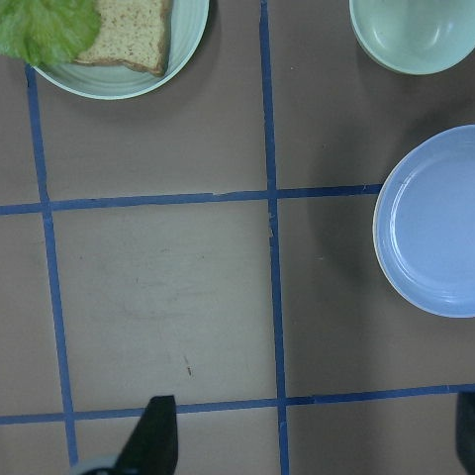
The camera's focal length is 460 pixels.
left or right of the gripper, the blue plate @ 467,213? right
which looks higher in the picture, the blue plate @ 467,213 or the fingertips the blue plate @ 467,213
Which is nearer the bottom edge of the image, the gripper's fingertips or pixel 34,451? pixel 34,451
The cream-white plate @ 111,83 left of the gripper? yes
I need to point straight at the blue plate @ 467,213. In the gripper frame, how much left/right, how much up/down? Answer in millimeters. 196 right, then 46 up
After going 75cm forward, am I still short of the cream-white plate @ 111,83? no
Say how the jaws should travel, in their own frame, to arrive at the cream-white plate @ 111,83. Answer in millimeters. 186 left, then 181 up, then 332 forward
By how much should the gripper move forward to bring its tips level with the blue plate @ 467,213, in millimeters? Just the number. 360
